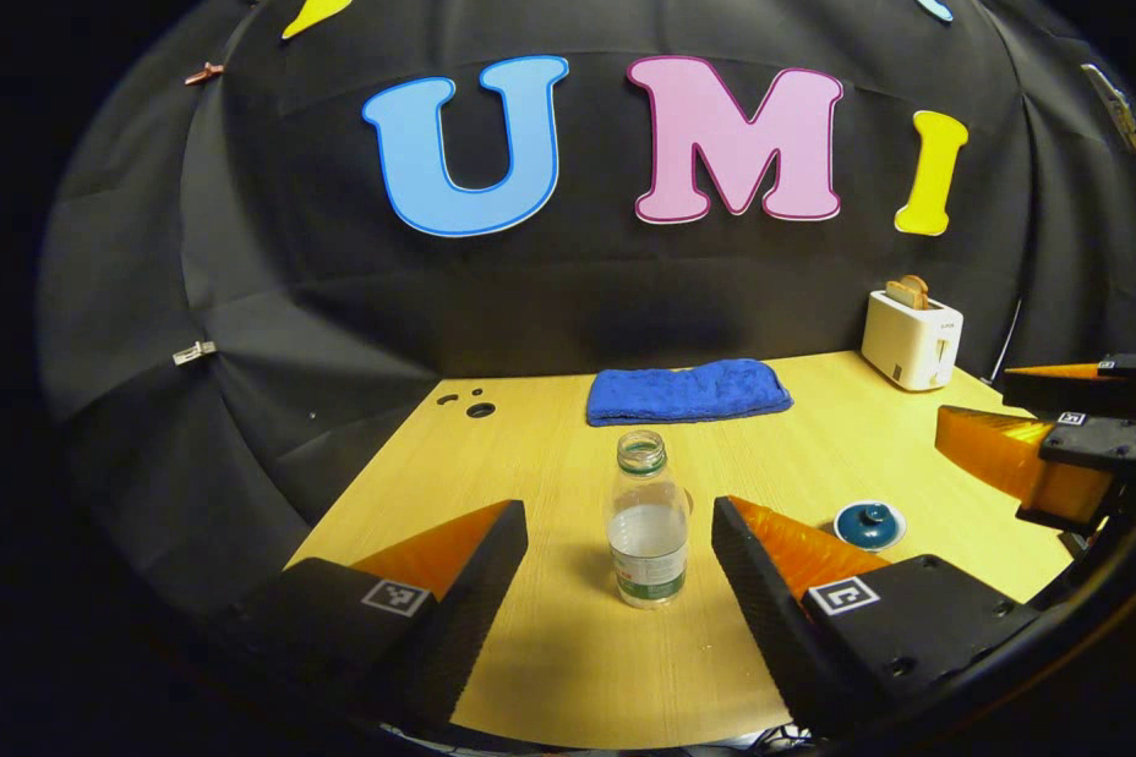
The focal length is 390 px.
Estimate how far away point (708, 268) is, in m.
0.623
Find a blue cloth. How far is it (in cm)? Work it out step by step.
Location: (731, 389)
Edge pixels: (588, 401), (780, 384)
Size in pixels = sqrt((780 - 588)^2 + (401 - 384)^2) = 193 px
Real size ≈ 31.9 cm
Distance from the camera = focal length * real size / size in pixels = 390 * 31.9 / 193 = 64.5 cm
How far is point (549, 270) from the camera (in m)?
0.607
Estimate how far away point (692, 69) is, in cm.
44.7
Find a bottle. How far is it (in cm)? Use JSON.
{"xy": [644, 514], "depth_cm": 22.1}
